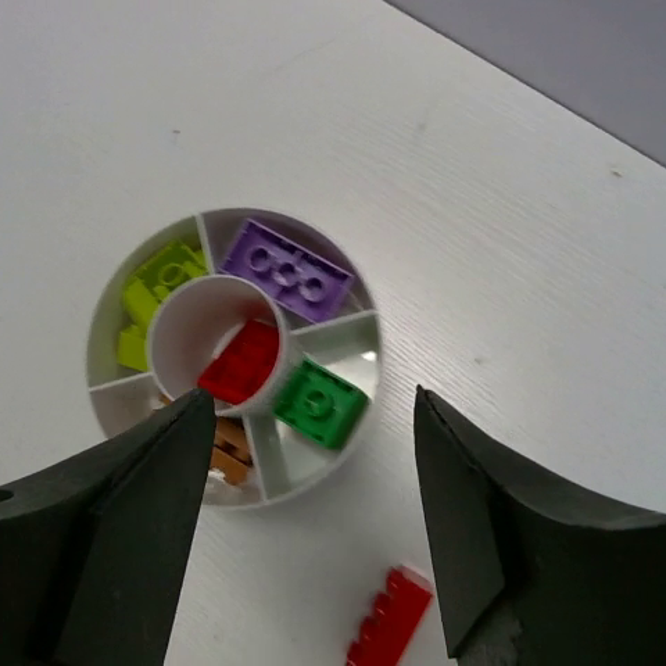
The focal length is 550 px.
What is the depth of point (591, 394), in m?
0.33
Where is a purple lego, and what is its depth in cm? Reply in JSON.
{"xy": [310, 285], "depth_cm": 26.9}
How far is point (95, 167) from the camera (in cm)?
38.9
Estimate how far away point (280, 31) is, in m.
0.39
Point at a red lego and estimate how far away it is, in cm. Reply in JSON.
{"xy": [398, 607], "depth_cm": 30.2}
